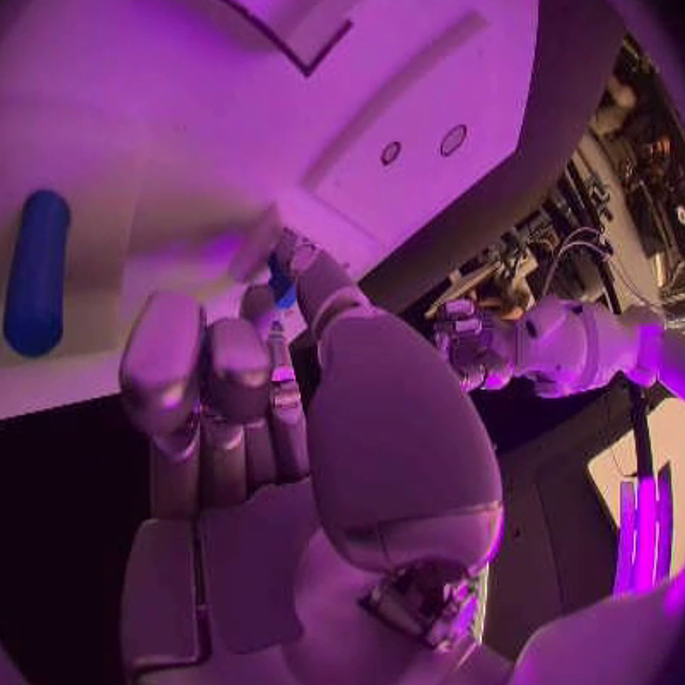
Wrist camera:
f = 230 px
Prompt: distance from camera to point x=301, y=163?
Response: 9.5 centimetres

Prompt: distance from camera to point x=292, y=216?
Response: 12.0 centimetres

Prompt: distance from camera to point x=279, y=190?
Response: 10.2 centimetres

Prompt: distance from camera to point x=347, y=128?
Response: 9.0 centimetres

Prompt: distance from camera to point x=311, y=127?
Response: 8.2 centimetres

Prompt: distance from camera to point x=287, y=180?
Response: 9.9 centimetres

